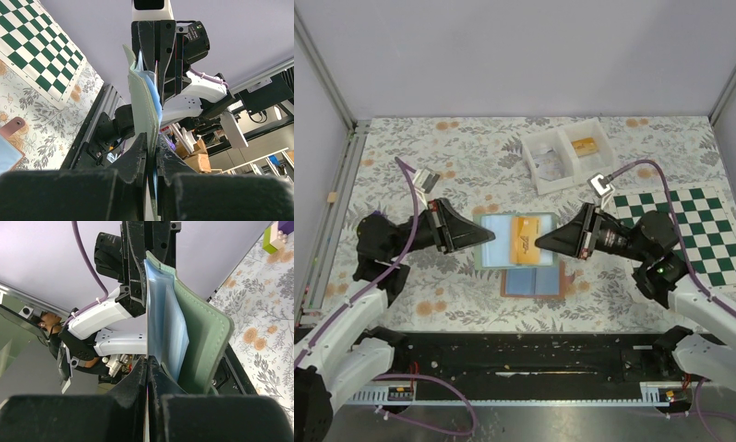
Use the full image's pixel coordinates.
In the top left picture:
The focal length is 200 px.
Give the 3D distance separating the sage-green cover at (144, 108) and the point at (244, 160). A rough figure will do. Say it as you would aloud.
four hundred ninety centimetres
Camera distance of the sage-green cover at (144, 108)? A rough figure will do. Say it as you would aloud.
thirteen centimetres
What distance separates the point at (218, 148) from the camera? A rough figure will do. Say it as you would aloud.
five hundred two centimetres
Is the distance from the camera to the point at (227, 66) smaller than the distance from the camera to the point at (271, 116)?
yes
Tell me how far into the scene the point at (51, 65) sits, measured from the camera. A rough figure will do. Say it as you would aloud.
fifty-eight centimetres
